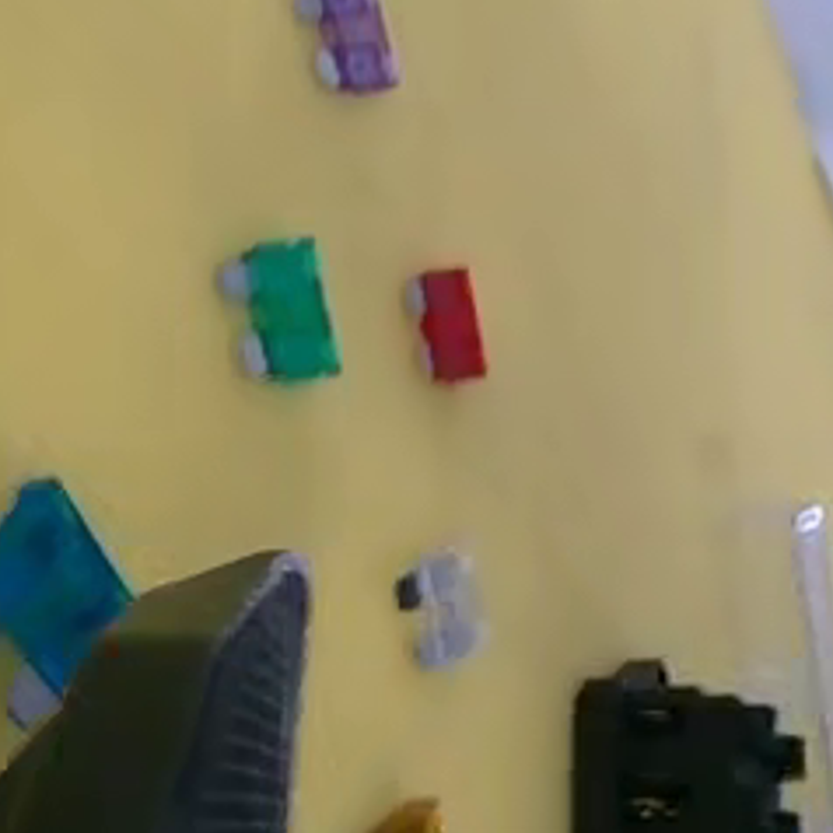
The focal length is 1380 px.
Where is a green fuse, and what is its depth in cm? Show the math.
Position in the image: (288, 348)
Endpoints: (262, 247), (291, 380)
Size in pixels = √((291 − 262)² + (380 − 247)²) = 136 px
Physical size ≈ 1.7 cm
Distance = focal length × physical size / size in pixels = 1380 × 1.7 / 136 = 17.2 cm
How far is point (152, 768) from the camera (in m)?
0.067
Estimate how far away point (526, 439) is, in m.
0.259
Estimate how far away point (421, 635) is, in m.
0.207
